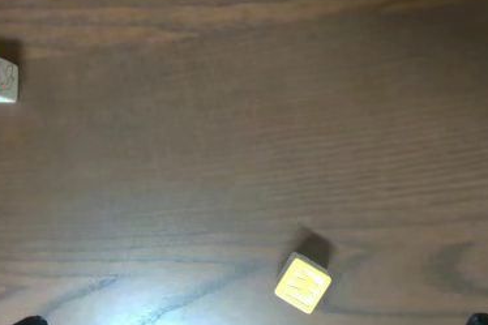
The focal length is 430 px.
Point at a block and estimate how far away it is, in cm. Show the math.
Location: (303, 285)
Edge pixels: (289, 303), (314, 263)
Span in pixels = √((314 - 289)² + (303 - 263)²) = 47 px
Physical span ≈ 3.3 cm
Depth = focal length × physical span / span in pixels = 430 × 3.3 / 47 = 30.2 cm
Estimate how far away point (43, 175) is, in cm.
33.6
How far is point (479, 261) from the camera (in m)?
0.319
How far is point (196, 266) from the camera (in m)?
0.331
